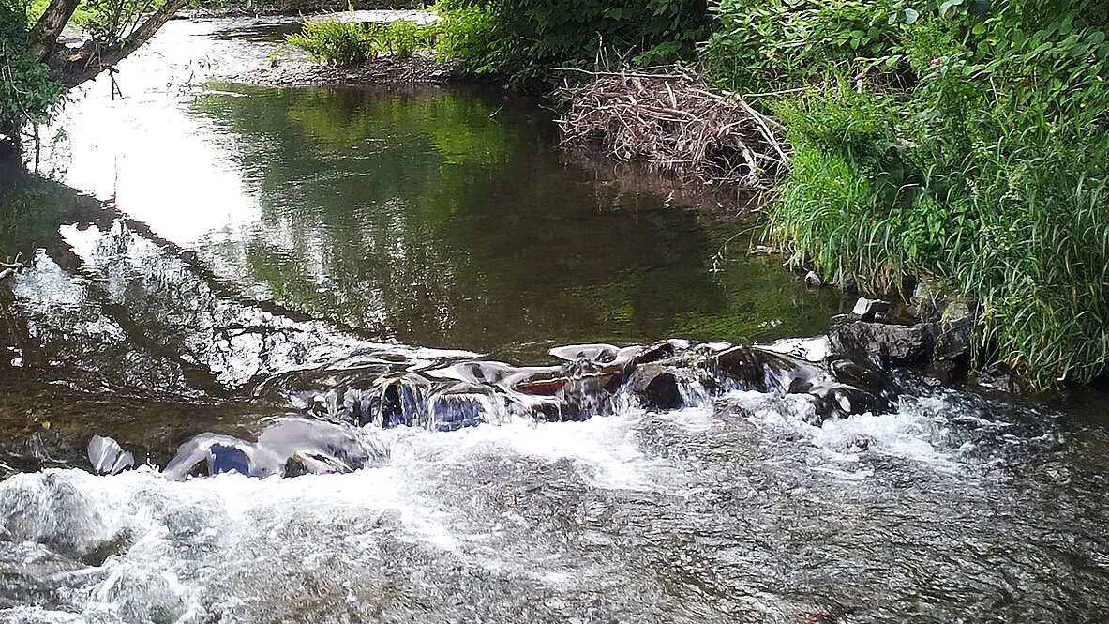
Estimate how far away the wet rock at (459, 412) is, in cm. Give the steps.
Edges: (430, 412), (487, 410)
Physical span ≈ 34.6 cm
Span in the image = √((487 - 430)² + (412 - 410)²) = 57 px
Focal length ≈ 1190 px
Depth = focal length × physical span / span in the image = 1190 × 34.6 / 57 = 722.4 cm
